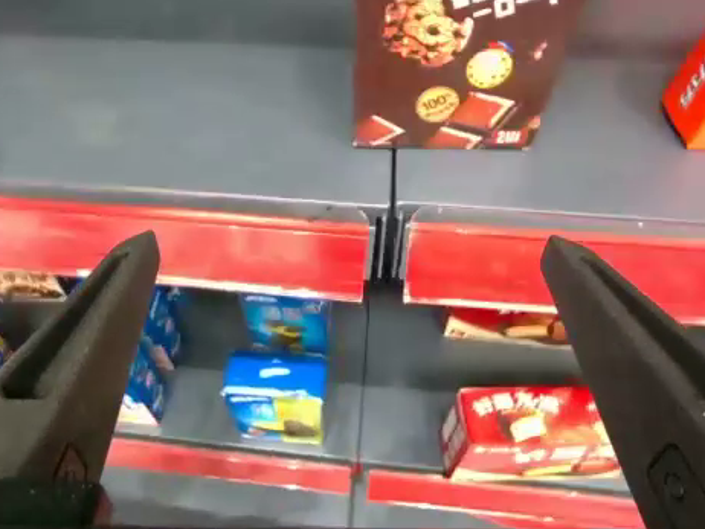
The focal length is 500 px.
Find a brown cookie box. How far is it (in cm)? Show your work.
Position in the image: (450, 67)
Opposite edges: (354, 70), (559, 70)
Size in the image = 559 - 354 = 205 px
Physical size ~ 8.8 cm
Distance = focal length * physical size / size in the image = 500 * 8.8 / 205 = 21.5 cm
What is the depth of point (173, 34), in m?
0.34
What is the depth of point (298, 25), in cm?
33.9
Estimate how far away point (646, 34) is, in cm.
30.9
